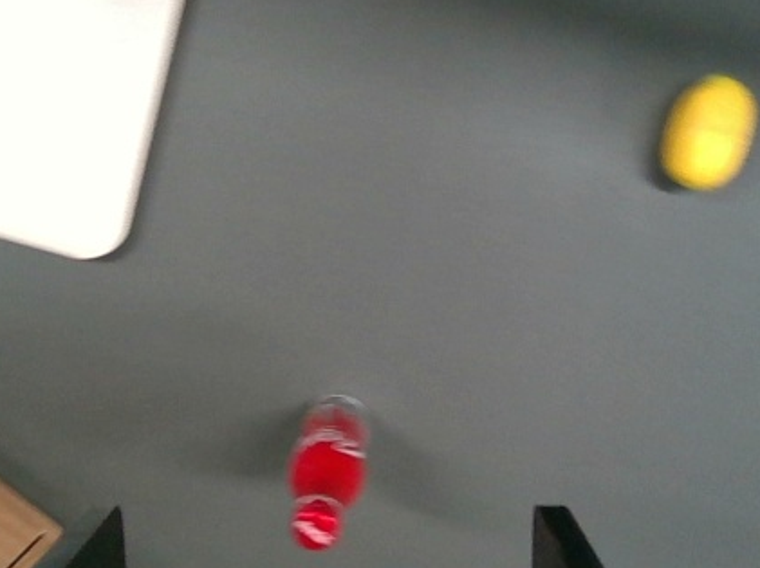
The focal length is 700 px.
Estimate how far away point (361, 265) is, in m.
0.584
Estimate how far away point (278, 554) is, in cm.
62.5
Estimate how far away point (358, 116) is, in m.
0.564
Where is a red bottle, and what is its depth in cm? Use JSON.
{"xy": [325, 478], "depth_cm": 46.7}
